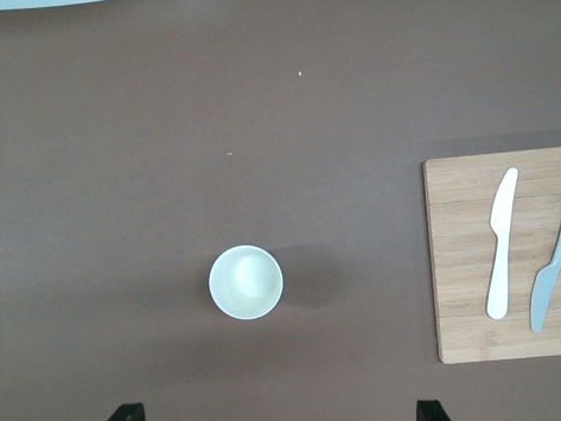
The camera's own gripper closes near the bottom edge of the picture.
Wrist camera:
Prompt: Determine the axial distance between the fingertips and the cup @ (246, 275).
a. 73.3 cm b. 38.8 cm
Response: b

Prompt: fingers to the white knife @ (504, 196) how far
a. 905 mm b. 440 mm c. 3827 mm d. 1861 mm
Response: b

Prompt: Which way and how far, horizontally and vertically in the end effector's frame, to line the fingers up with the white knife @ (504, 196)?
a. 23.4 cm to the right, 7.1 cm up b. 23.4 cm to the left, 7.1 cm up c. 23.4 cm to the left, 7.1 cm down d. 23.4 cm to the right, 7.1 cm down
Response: a

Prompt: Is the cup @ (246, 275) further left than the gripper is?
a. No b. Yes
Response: b

